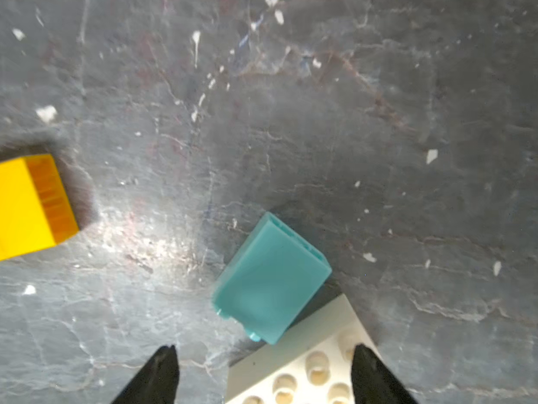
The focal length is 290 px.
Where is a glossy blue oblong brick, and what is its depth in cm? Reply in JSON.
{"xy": [276, 273], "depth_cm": 11.2}
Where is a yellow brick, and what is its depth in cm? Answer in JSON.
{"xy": [2, 213], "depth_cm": 10.5}
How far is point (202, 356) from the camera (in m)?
0.135
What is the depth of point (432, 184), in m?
0.124
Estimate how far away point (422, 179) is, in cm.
12.3
